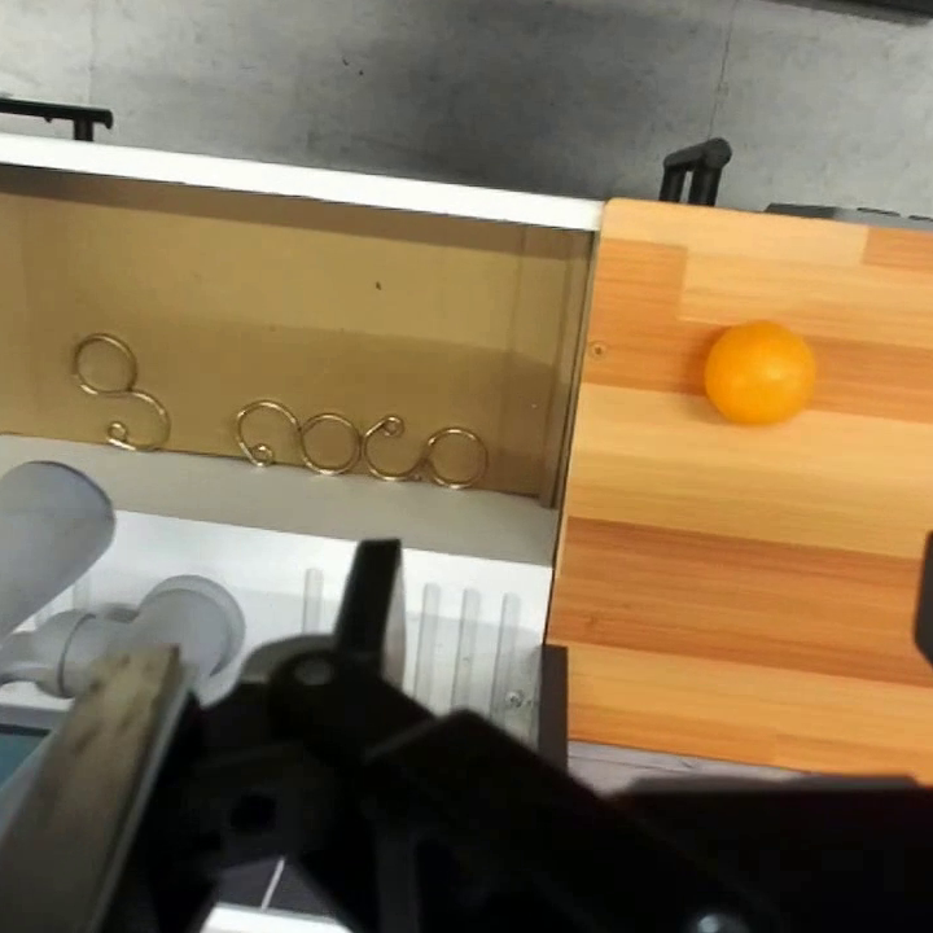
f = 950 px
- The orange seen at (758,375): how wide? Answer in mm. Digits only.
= 50
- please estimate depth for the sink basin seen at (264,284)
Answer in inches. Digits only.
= 19.9
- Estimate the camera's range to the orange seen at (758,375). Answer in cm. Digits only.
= 41.1
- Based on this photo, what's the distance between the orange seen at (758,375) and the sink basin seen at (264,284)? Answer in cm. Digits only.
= 26.3
